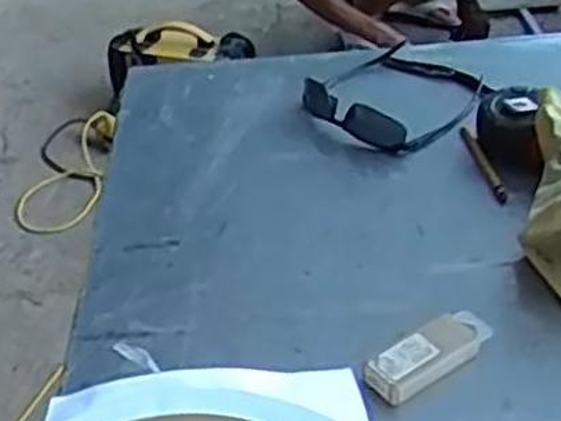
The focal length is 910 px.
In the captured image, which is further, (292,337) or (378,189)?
(378,189)

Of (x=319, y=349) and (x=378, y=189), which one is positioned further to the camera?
(x=378, y=189)

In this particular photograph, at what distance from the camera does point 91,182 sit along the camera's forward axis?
83.88 inches

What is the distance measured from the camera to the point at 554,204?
2.224 feet

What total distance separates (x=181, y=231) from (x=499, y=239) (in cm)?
26.5

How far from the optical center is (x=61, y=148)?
7.558ft

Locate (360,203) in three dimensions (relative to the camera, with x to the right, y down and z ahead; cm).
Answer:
(6.9, -0.6, 78.7)

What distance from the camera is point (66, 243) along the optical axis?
194.5 cm

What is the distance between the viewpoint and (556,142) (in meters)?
0.780

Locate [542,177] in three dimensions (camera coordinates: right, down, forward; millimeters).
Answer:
(223, -28, 771)

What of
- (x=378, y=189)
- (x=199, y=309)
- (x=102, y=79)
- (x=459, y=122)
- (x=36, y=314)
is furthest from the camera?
(x=102, y=79)

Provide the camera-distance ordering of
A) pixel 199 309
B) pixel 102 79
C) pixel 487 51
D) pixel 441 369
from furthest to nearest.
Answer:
pixel 102 79
pixel 487 51
pixel 199 309
pixel 441 369

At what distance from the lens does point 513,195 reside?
804 mm

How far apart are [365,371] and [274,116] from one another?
1.171 feet

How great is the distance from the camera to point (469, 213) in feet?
2.572

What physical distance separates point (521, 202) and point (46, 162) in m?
1.681

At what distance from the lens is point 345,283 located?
70.9 cm

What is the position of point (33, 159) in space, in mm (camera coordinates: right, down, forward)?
(-620, -128, 2300)

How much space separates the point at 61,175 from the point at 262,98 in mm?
1364

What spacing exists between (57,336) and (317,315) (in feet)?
4.030

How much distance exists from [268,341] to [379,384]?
0.095 metres

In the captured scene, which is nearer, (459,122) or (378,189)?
(378,189)

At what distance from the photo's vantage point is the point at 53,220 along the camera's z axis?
2.048 m
